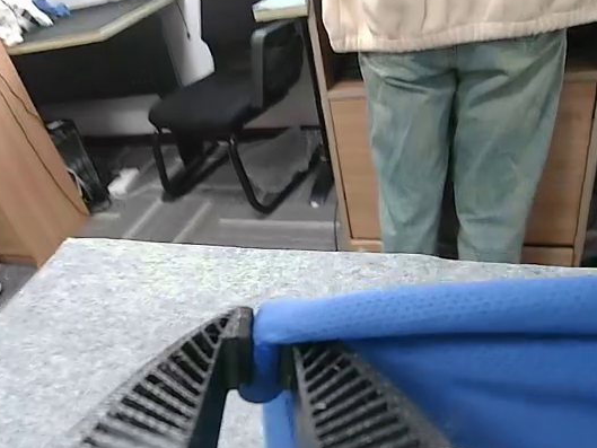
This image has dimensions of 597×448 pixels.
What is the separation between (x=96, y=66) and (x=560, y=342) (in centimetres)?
243.8

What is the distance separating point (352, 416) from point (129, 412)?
39mm

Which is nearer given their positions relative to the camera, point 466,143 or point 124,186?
point 466,143

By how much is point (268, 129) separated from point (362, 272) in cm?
198.3

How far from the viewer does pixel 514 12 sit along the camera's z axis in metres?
0.733

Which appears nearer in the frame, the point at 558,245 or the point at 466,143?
the point at 466,143

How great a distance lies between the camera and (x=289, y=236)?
5.844ft

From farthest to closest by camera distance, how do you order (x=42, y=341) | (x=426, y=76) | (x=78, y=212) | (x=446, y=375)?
(x=78, y=212), (x=426, y=76), (x=42, y=341), (x=446, y=375)

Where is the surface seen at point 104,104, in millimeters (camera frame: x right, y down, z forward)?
(-923, -568, 2424)

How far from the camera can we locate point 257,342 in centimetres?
11.7

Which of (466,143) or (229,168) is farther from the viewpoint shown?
(229,168)

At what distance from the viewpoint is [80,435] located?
0.270 feet

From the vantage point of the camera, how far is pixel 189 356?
0.355 feet

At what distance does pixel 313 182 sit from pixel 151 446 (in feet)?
6.407

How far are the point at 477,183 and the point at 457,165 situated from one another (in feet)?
0.158

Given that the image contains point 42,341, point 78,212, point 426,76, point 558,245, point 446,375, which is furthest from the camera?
point 78,212

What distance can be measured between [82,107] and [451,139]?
2.037 m

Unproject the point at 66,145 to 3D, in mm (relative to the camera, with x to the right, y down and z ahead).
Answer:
(-954, -324, 2085)

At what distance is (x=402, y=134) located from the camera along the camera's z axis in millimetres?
914

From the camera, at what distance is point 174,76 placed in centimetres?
223.7

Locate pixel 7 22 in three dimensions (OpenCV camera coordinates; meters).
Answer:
(-1.084, -0.752, 1.889)

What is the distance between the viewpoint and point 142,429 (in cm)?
8.5

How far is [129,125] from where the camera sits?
2.479 metres
